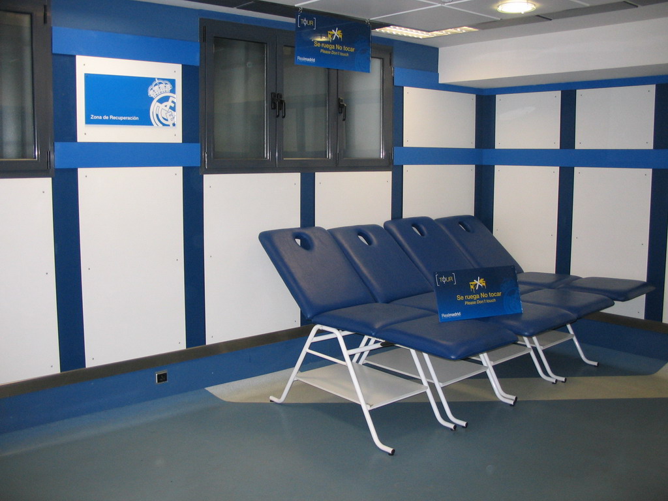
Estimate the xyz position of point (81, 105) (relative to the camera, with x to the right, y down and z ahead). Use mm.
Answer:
(-1544, -889, 4062)

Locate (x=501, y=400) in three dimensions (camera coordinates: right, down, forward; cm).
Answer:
(115, 103, 456)

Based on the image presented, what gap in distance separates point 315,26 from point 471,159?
2.39 metres

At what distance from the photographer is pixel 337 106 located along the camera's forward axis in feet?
17.5

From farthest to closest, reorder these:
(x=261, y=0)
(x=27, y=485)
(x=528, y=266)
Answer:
(x=528, y=266) > (x=261, y=0) > (x=27, y=485)

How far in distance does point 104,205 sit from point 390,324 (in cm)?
195

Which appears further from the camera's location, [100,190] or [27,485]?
[100,190]

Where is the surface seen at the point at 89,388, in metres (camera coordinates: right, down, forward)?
(-1.56, 0.88, 4.23)

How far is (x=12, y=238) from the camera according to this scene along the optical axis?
12.6ft

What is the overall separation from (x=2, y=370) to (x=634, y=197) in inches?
193

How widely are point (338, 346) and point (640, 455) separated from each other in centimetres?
252

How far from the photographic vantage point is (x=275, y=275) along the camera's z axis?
16.6ft

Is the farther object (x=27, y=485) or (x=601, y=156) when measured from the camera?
(x=601, y=156)

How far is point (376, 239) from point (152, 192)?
5.81 feet

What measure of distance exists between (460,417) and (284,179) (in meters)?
2.15

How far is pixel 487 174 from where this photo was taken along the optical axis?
6574 millimetres

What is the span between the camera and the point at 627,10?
449 centimetres

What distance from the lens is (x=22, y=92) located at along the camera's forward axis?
3.88 metres

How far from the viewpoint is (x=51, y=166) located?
396cm

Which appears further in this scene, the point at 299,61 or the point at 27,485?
the point at 299,61

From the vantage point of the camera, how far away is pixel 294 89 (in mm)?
5117

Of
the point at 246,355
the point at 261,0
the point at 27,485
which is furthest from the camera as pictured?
the point at 246,355

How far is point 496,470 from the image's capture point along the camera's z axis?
3.57 meters
